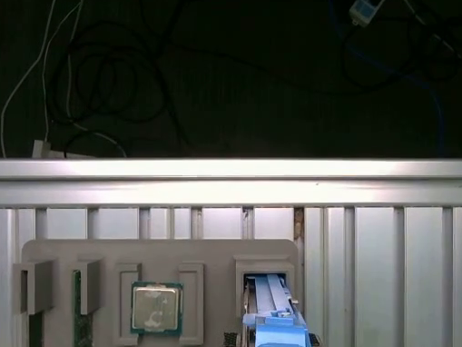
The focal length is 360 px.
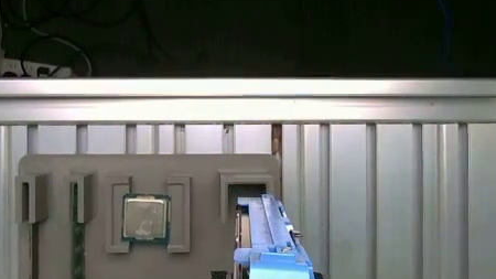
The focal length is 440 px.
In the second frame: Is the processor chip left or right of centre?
left
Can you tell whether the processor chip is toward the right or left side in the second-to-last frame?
left
